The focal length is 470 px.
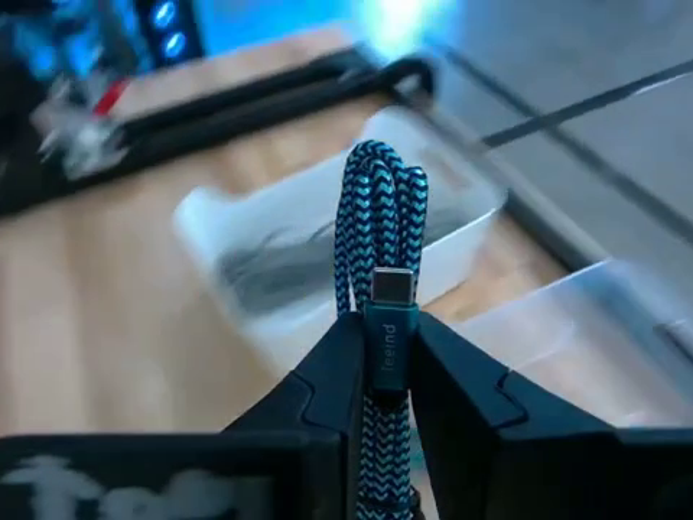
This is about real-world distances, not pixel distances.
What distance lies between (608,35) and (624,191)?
109.4 cm

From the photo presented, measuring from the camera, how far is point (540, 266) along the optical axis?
370 mm

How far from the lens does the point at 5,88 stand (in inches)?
14.53

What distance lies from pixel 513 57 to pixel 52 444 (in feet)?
7.800

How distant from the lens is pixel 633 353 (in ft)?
1.044

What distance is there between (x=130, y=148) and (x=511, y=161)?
1444mm

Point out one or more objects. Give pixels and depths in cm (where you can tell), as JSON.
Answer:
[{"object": "USB plug", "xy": [390, 291], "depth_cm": 9.4}, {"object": "coiled teal braided USB cable", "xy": [383, 204]}]

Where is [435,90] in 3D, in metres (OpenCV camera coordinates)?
(0.100, -0.192, 0.529)

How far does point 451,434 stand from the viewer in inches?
3.06

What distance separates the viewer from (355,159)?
0.335 feet

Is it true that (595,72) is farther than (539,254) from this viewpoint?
Yes

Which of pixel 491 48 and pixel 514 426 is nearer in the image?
pixel 514 426

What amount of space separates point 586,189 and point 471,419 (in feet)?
5.518

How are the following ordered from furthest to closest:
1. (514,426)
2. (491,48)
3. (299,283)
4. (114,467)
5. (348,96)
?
1. (491,48)
2. (348,96)
3. (299,283)
4. (514,426)
5. (114,467)

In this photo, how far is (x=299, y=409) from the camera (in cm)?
6.4

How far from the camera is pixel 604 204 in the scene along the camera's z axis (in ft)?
4.914

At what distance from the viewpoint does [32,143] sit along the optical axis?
0.424m

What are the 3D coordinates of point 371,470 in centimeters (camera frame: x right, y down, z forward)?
(0.5, 4.5, 10.0)
